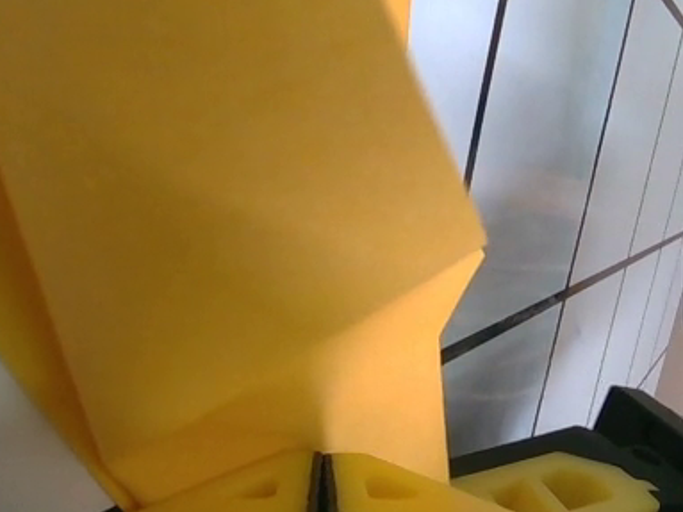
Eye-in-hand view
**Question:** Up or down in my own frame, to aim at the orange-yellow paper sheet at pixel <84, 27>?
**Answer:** Should be up.

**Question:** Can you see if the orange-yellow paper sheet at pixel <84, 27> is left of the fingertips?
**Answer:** Yes.

